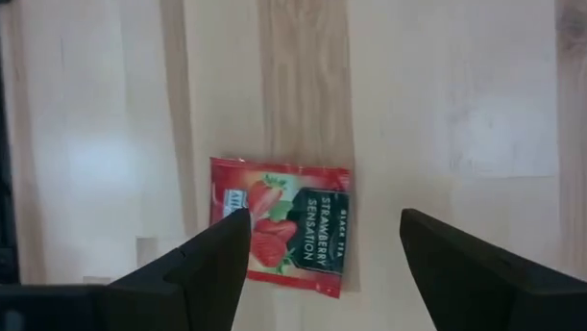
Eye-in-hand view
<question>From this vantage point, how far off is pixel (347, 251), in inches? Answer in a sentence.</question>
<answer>Pixel (347, 251) appears at a camera distance of 6.1 inches.</answer>
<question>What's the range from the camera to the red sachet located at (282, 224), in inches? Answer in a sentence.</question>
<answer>Seen from the camera, the red sachet located at (282, 224) lies at a depth of 6.2 inches.</answer>
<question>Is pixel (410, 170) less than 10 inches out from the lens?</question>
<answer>yep</answer>
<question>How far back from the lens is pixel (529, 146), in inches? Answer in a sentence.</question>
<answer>The camera sees pixel (529, 146) at a depth of 5.2 inches.</answer>
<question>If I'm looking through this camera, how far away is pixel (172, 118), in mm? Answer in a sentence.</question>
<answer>Looking through the camera, pixel (172, 118) is about 177 millimeters away.</answer>
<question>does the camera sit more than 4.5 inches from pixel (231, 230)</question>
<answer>nope</answer>
